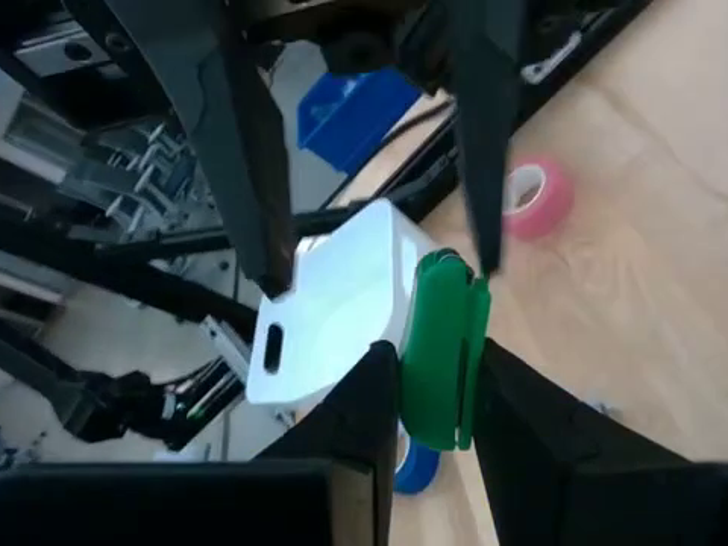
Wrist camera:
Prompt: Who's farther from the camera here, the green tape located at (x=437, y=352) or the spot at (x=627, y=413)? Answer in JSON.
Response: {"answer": "spot at (x=627, y=413)"}

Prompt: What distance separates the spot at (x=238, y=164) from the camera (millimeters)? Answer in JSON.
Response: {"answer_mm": 97}

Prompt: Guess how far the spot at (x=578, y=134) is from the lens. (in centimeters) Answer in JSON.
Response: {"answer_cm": 39.0}

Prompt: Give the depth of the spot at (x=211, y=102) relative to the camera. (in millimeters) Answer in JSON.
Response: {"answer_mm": 101}

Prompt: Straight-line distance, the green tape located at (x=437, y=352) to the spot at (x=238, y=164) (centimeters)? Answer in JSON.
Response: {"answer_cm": 5.4}

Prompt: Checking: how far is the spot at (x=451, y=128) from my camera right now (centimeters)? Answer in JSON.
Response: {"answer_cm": 49.2}

